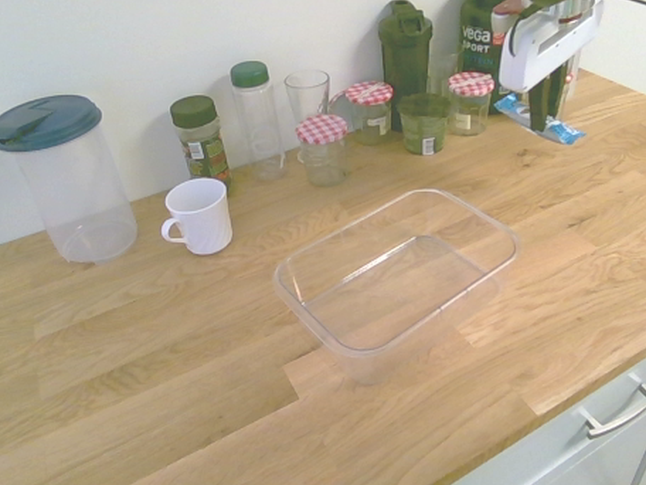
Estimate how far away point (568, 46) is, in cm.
72.8
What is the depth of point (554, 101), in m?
0.787
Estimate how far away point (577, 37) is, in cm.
73.7
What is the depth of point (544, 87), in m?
0.744
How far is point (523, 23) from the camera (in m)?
0.652
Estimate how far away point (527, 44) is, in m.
0.653
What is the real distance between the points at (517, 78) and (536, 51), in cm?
3.7
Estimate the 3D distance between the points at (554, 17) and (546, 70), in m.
0.064
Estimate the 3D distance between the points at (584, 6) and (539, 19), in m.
0.054
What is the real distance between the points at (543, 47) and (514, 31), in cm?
6.0
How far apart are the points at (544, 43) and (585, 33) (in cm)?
10.8
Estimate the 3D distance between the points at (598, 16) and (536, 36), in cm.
16.5
